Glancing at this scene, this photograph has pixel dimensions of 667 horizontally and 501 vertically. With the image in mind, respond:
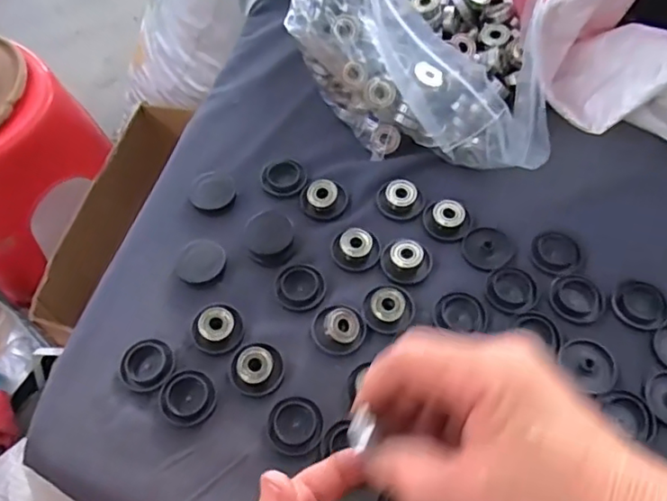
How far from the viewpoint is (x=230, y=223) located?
417 millimetres

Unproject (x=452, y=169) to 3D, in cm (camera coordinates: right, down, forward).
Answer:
(8.8, -6.0, 43.3)

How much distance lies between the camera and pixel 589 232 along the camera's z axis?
1.311 feet

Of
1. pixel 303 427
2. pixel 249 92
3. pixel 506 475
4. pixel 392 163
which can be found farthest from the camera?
pixel 249 92

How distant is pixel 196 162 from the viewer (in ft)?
1.459

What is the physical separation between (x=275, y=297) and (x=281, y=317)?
0.014 meters

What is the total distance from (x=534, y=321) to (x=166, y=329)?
23.3 cm

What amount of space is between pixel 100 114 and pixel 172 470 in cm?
99.6

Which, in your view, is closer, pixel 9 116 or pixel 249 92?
pixel 249 92

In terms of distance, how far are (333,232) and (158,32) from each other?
2.082ft

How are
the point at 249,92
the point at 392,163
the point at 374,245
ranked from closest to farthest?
1. the point at 374,245
2. the point at 392,163
3. the point at 249,92

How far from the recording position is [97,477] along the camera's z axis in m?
0.333

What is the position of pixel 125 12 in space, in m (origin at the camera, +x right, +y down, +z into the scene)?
(-0.500, -0.573, 1.409)

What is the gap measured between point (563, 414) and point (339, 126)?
11.99 inches

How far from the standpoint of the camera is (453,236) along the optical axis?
0.405 metres

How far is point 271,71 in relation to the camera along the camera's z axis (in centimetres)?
49.8

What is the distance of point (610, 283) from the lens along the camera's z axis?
0.378 meters

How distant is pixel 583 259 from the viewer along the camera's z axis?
389mm

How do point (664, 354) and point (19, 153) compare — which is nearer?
point (664, 354)

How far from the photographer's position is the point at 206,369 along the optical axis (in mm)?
364

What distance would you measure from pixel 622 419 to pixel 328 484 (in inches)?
6.83

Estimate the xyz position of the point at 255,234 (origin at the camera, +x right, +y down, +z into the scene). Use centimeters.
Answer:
(-5.4, -1.1, 40.5)

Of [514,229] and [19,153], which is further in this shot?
[19,153]
